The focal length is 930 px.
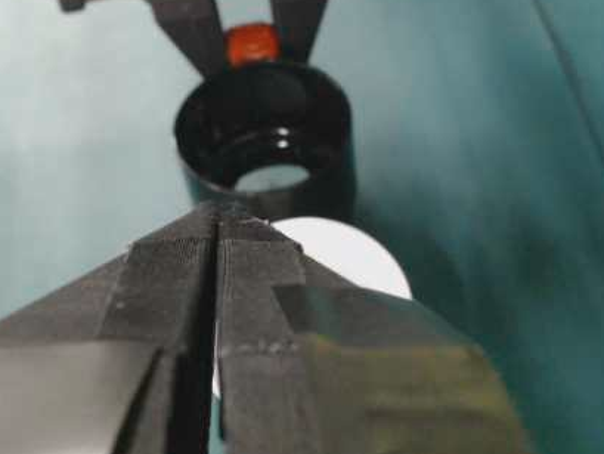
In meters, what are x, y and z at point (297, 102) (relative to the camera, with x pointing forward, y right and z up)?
(0.398, -0.002, 0.053)

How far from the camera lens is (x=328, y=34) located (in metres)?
0.50

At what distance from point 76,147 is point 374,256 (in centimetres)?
21.0

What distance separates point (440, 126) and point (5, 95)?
0.24 metres

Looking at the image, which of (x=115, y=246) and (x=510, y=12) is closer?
(x=115, y=246)

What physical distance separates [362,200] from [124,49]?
17.2cm

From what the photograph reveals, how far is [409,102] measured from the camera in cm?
46.1

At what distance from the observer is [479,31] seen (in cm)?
48.3

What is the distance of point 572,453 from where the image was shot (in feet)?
1.16

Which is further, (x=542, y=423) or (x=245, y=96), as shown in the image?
(x=245, y=96)

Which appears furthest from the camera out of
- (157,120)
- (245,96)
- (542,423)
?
(157,120)

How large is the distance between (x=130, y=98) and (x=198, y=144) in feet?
0.39

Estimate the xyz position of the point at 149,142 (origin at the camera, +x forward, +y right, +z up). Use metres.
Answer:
(0.469, -0.077, 0.043)

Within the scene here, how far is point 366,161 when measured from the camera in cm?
44.4

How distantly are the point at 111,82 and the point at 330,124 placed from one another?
159 millimetres

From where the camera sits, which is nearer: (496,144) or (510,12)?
(496,144)

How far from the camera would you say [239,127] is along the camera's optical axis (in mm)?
403

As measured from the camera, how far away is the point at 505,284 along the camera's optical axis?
15.63 inches

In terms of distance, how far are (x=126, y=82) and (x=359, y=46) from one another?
12.6 centimetres

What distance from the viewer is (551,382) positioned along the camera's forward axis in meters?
0.37

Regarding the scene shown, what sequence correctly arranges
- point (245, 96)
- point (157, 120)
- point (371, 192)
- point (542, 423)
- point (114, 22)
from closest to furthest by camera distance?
1. point (542, 423)
2. point (245, 96)
3. point (371, 192)
4. point (157, 120)
5. point (114, 22)

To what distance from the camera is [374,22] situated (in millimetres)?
497

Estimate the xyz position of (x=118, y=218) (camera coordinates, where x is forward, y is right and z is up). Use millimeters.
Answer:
(443, -88, 4)
